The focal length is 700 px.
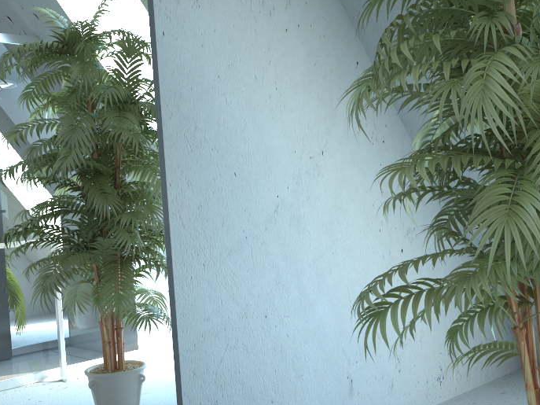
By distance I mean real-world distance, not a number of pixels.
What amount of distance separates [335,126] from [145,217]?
960mm

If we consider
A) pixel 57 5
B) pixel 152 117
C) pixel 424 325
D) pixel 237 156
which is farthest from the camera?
pixel 424 325

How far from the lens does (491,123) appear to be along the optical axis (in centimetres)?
128

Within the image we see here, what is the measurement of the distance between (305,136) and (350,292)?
0.66 metres

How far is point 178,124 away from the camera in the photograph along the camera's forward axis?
89.8 inches

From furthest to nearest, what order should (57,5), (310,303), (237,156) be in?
(310,303) > (237,156) > (57,5)

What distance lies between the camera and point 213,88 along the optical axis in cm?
239

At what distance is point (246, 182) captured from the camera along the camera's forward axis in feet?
8.09

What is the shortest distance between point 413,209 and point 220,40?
48.6 inches

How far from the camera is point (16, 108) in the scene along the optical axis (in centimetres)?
193

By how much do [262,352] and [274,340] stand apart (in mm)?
68

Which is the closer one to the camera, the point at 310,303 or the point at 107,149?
the point at 107,149

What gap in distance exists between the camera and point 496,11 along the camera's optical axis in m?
1.73

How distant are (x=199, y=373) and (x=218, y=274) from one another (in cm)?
33

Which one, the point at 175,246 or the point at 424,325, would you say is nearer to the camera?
the point at 175,246

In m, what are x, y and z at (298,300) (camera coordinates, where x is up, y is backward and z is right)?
(-0.37, -2.61, 0.11)

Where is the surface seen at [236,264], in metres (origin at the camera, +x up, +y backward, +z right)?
(-0.22, -2.42, -0.11)

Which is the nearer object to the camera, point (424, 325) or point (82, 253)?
point (82, 253)

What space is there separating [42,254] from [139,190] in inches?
14.5

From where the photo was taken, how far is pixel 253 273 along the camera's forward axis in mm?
2466

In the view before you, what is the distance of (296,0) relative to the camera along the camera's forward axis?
8.83 ft

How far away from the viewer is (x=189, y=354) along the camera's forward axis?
226cm

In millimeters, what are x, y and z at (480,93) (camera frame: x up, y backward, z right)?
(206, -1309, 397)
